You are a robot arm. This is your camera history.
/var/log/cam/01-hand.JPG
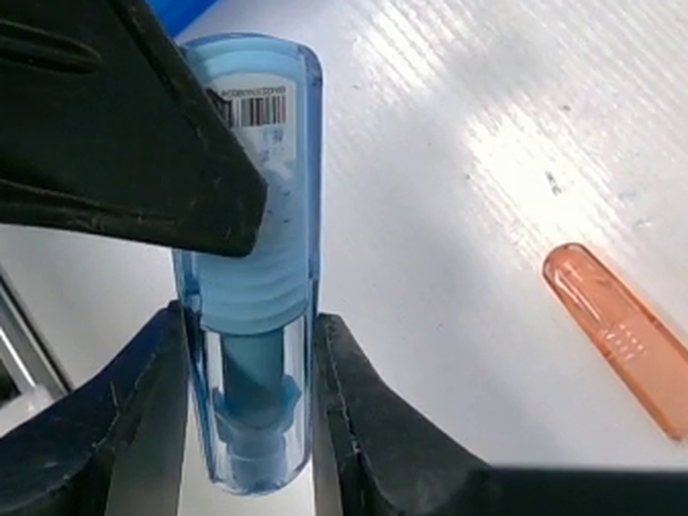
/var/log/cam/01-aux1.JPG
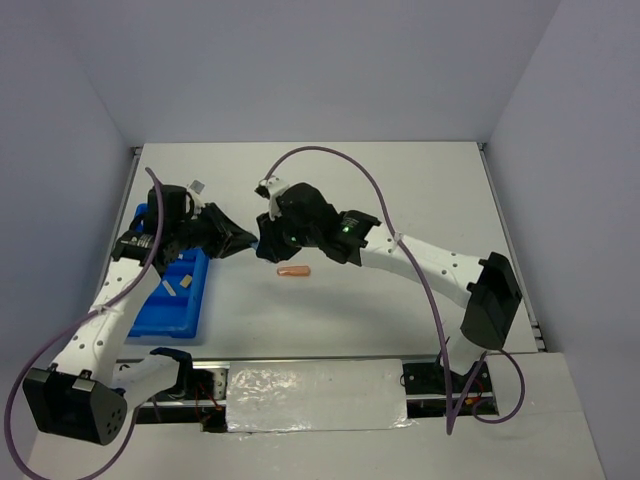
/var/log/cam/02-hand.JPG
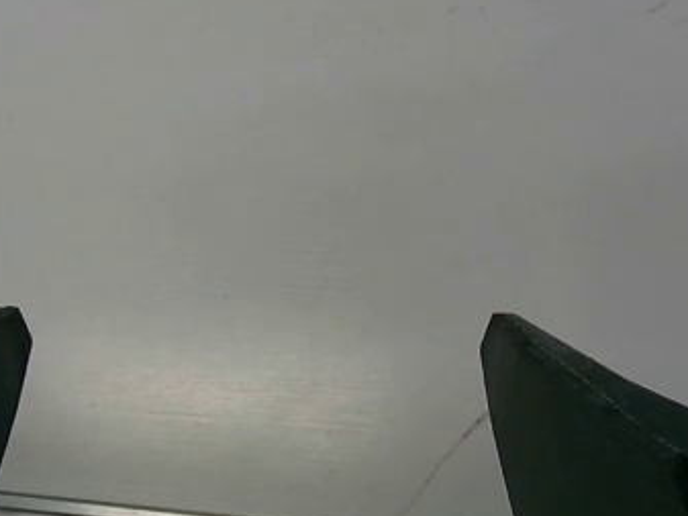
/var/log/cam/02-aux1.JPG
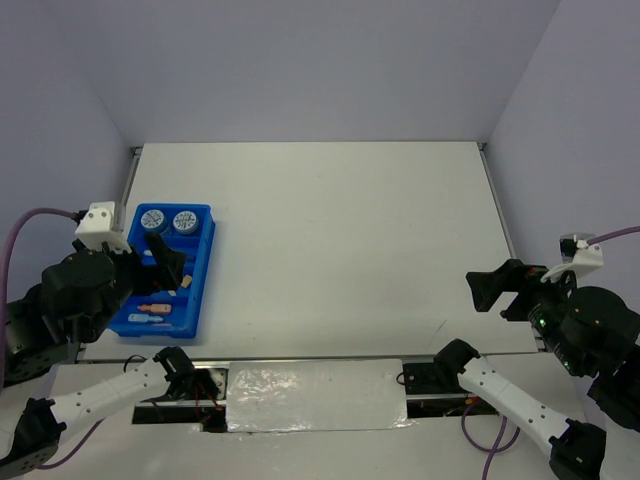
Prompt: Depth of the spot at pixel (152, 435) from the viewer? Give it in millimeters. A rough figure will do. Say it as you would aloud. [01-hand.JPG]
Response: one hundred two millimetres

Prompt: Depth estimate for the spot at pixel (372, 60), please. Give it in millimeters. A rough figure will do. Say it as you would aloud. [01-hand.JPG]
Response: three hundred fifty-six millimetres

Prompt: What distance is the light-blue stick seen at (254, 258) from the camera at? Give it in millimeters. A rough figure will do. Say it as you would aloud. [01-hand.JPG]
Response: one hundred twenty-nine millimetres

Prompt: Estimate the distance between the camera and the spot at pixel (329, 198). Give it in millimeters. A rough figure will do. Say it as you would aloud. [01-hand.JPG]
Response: three hundred sixty millimetres

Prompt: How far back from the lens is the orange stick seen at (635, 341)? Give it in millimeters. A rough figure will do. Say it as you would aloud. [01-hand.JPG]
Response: three hundred fourteen millimetres

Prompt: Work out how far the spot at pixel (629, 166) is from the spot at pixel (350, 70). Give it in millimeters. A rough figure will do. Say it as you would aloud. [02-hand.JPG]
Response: one hundred ninety-five millimetres

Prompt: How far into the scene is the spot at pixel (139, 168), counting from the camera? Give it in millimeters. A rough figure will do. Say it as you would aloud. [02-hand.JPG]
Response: five hundred seventy-seven millimetres

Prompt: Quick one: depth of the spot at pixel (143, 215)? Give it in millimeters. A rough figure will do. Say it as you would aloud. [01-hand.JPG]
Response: one hundred seventeen millimetres

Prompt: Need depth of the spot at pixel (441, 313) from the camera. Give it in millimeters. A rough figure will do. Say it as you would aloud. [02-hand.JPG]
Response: four hundred ninety-seven millimetres

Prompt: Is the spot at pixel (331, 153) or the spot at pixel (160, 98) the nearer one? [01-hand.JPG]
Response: the spot at pixel (160, 98)

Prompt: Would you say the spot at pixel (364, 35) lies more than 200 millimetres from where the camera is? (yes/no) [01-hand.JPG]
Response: yes

